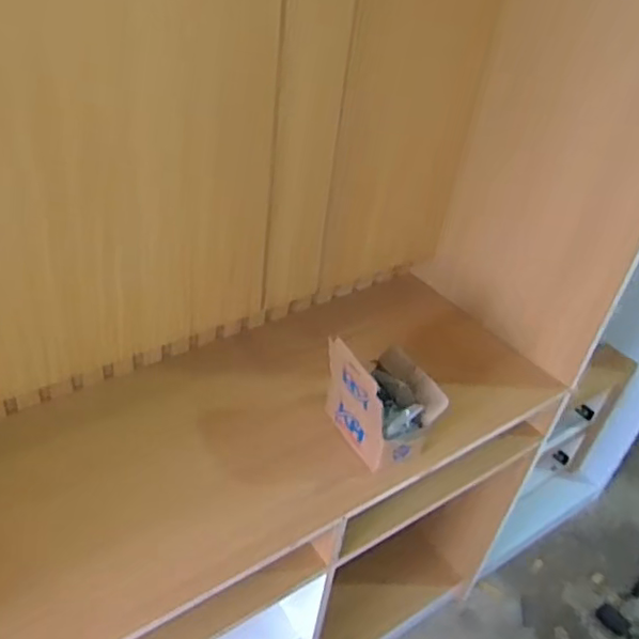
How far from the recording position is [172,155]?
989mm

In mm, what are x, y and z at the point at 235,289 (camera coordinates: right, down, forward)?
(-166, -59, 1256)

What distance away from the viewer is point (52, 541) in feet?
3.526

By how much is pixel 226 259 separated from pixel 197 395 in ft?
0.852

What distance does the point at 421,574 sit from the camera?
6.473 feet

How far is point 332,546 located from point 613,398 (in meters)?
1.453

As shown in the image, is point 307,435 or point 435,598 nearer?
point 307,435

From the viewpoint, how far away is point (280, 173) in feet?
3.759

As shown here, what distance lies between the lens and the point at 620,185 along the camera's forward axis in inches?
47.86

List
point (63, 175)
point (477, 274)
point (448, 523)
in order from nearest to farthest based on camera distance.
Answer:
point (63, 175) → point (477, 274) → point (448, 523)

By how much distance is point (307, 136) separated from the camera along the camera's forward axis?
3.709 ft

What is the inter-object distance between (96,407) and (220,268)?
347 millimetres

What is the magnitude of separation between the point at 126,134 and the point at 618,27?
33.21 inches

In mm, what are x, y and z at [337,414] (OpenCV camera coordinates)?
(29, 170, 1159)

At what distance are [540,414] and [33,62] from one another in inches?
45.96

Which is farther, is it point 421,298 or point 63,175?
point 421,298

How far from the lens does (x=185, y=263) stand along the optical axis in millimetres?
1132

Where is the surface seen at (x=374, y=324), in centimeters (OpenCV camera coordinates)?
(14.0, 1.3, 170.6)

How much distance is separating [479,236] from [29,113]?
1016 millimetres

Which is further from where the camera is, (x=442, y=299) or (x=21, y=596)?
(x=442, y=299)

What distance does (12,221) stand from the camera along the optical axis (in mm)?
886

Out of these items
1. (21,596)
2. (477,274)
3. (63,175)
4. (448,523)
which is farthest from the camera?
(448,523)

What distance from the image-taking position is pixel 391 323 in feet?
5.537
